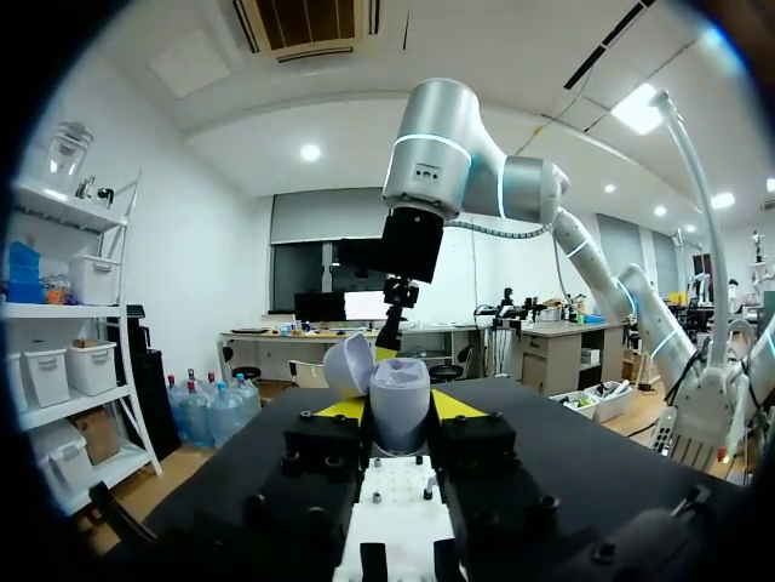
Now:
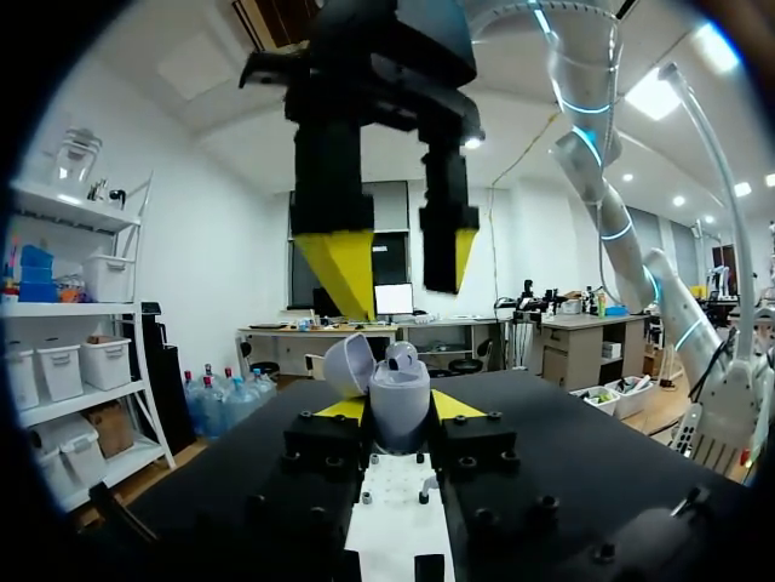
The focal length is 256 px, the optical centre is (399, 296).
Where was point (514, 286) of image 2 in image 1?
[493, 294]
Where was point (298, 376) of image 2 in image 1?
[280, 381]
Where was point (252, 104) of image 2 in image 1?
[245, 106]
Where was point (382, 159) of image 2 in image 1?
[367, 166]
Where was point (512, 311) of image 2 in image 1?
[492, 318]
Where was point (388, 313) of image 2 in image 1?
[368, 319]
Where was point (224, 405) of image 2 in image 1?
[208, 411]
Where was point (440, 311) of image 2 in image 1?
[420, 317]
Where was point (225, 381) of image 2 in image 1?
[209, 386]
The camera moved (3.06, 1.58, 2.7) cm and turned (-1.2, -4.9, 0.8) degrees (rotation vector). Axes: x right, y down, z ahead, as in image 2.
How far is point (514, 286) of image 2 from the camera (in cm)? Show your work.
Same point in image 1: (493, 294)
Lens distortion: too large to triangulate
Depth by eye ≈ 294.0 cm
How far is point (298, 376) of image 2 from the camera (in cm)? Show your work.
Same point in image 1: (280, 381)
Lens distortion: too large to triangulate
Depth by eye ≈ 281.7 cm
